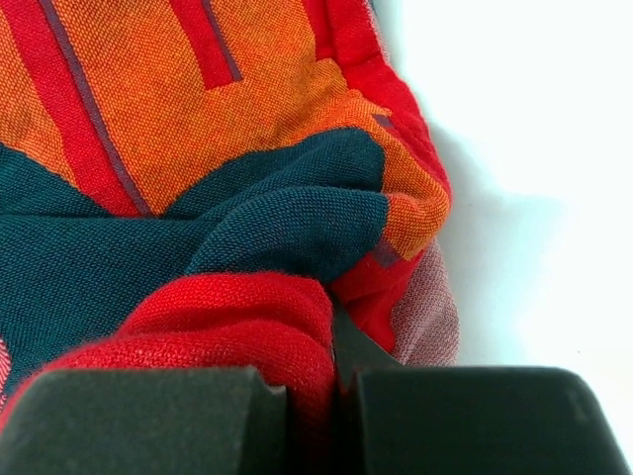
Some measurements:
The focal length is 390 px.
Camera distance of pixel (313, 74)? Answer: Around 0.197 m
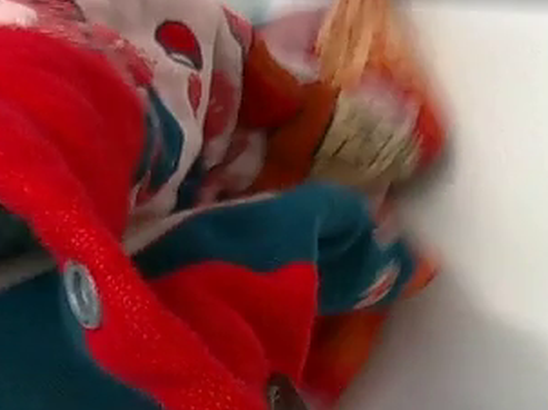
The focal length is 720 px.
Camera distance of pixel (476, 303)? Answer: Around 0.436 m
